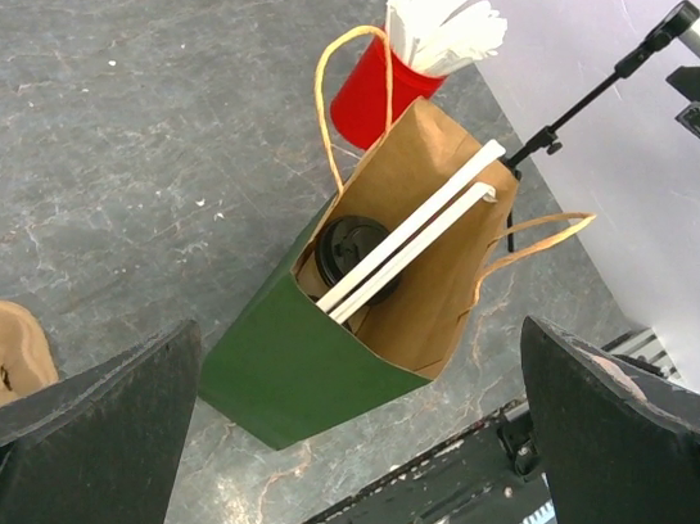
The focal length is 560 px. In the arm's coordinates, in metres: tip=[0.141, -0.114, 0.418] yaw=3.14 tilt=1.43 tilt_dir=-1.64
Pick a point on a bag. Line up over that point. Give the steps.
Bag: pixel (298, 373)
Going straight down, the gripper lands at: (140, 505)
Offset right in the picture ≈ 0.070 m
Offset up in the picture ≈ 0.072 m
Picture right, in the arm's axes = (cos(yaw), sin(yaw)) = (cos(3.14), sin(3.14)) = (-1.000, 0.002)
Picture up, in the arm's axes = (-sin(yaw), cos(yaw)) = (-0.002, -1.000)
Move = offset right × picture right + offset up × picture up = 0.070 × (-1.000, 0.002) + 0.072 × (-0.002, -1.000) = (-0.070, -0.072) m
Target = tip + move = (0.141, -0.114) + (-0.070, -0.072) = (0.071, -0.186) m
Length of the move = √((-0.070)² + (-0.072)²) = 0.100 m
Lined up before the move (within 0.02 m)? 0.100 ≥ 0.02, so no
